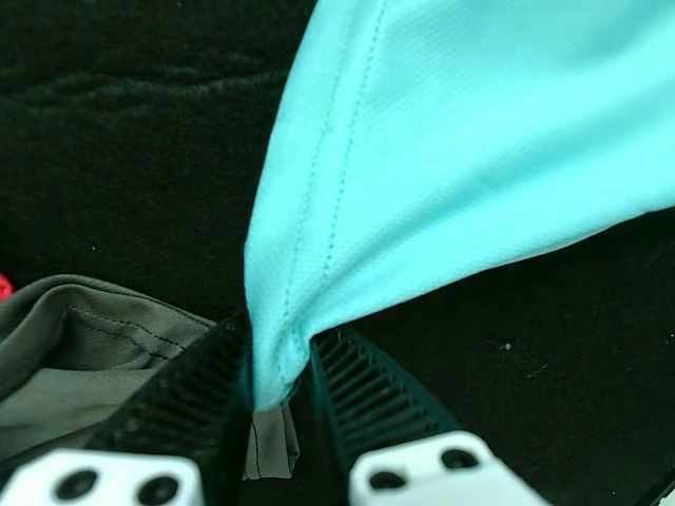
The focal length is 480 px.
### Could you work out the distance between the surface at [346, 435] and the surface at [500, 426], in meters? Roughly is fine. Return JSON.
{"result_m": 0.15}

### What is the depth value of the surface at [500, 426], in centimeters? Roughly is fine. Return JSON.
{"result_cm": 21}

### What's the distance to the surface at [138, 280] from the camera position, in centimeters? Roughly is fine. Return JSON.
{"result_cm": 17}

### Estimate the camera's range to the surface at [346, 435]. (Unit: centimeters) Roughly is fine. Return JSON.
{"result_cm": 9}

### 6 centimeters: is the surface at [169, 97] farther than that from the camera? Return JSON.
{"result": true}

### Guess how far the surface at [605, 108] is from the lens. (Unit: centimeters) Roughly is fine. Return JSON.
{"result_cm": 14}

